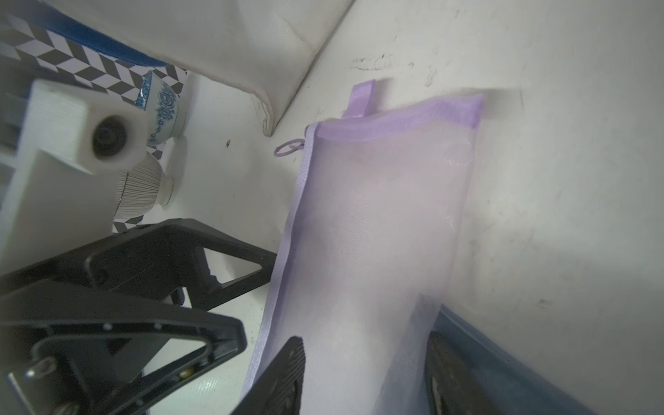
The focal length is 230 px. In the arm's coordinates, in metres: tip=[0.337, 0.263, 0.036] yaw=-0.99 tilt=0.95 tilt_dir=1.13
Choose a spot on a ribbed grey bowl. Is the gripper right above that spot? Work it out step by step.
Ribbed grey bowl: at (140, 194)
Where the gripper would land: (351, 349)
Error right in the image: about -0.372 m
Error up in the image: about 0.149 m
Image right, in the arm's axes = (cos(yaw), sin(yaw)) = (cos(-0.99), sin(-0.99)) = (0.549, -0.836)
Image up, in the arm's axes = (-sin(yaw), cos(yaw)) = (0.836, 0.549)
Move = error right * image right + error up * image up = -0.372 * (0.549, -0.836) + 0.149 * (0.836, 0.549) = (-0.080, 0.393) m
Target = tip + move = (0.337, 0.263) + (-0.080, 0.393) = (0.257, 0.656) m
Distance to move = sqrt((-0.080)^2 + 0.393^2) = 0.401 m
Lined up (within 0.02 m)? 0.401 >= 0.02, so no
